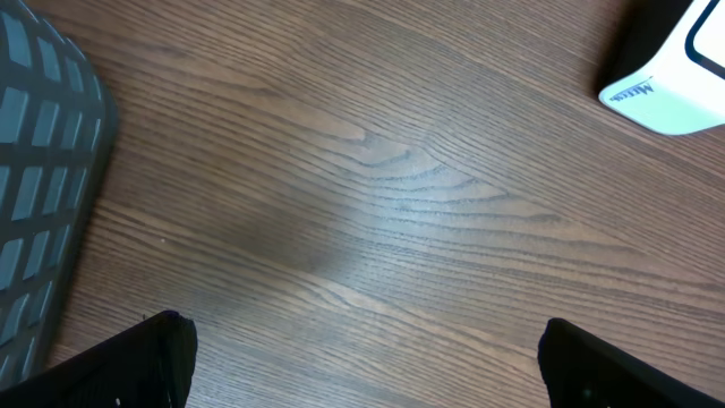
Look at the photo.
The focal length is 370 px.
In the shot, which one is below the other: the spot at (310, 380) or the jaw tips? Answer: the spot at (310, 380)
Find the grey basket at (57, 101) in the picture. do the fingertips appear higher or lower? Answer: lower
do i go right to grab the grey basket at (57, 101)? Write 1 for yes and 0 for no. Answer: 0
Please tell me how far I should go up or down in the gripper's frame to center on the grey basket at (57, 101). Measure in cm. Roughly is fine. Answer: up: 4
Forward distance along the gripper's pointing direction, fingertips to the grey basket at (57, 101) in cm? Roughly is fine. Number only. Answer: 11
